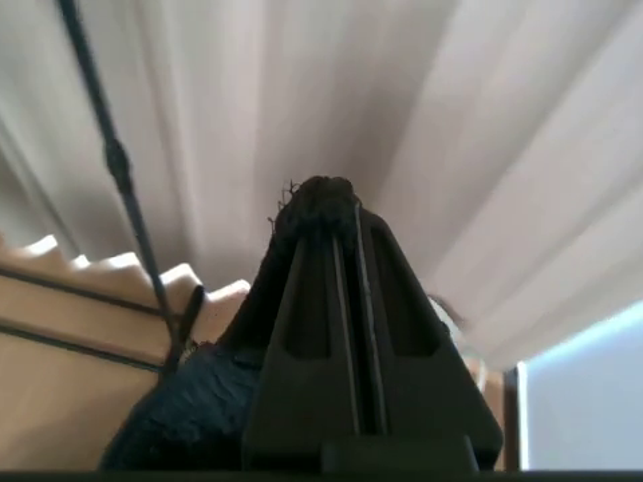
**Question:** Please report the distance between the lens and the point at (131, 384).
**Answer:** 47.6 inches

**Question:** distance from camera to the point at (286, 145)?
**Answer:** 32.0 inches

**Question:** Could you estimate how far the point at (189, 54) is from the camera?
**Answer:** 26.0 inches

